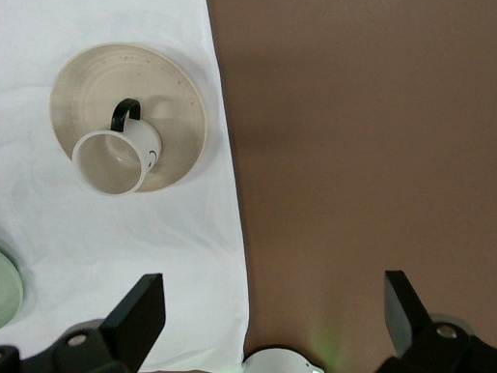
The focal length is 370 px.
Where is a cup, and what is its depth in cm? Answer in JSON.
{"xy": [114, 159], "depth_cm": 56.8}
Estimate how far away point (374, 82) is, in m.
0.554
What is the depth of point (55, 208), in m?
0.618
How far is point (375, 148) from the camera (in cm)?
58.7
